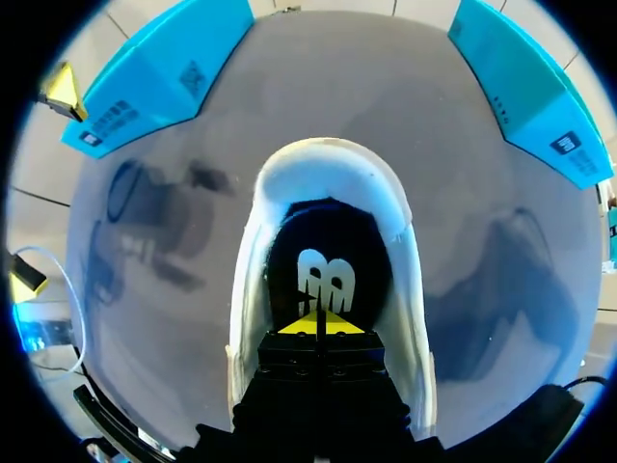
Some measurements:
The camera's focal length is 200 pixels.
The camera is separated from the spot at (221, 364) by 15.8 cm.
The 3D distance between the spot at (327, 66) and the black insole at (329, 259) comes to 24.4 cm.
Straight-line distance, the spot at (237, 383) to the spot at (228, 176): 17.5 cm.
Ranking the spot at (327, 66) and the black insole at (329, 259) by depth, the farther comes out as the spot at (327, 66).
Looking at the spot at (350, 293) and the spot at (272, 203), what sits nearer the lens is the spot at (272, 203).
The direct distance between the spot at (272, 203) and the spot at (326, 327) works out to 6.2 cm.
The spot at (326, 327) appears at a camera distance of 9.1 cm.
